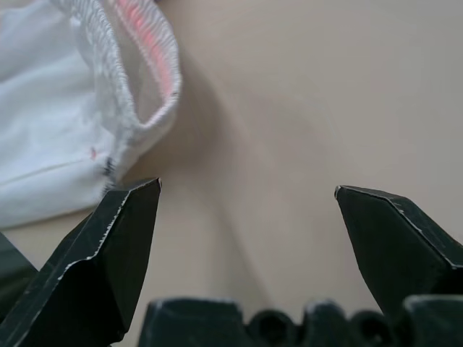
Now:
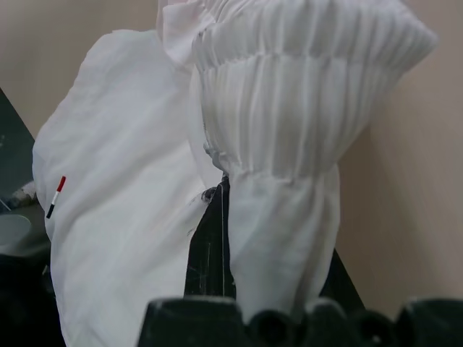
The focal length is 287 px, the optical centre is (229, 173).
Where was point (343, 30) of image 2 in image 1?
out of view
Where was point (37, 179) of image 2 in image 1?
out of view
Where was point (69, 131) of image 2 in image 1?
out of view
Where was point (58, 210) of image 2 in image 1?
out of view
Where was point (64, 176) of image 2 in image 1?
out of view
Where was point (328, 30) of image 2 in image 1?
out of view
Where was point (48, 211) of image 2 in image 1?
out of view
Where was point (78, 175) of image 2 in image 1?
out of view
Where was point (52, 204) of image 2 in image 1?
out of view
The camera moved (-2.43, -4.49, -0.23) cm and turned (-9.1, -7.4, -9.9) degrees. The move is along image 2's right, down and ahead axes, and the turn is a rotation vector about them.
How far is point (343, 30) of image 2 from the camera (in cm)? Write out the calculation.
Match in image 1: out of view, so can't triangulate
Depth ≈ 9.7 cm
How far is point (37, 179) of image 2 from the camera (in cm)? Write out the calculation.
Match in image 1: out of view, so can't triangulate
Depth ≈ 22.1 cm
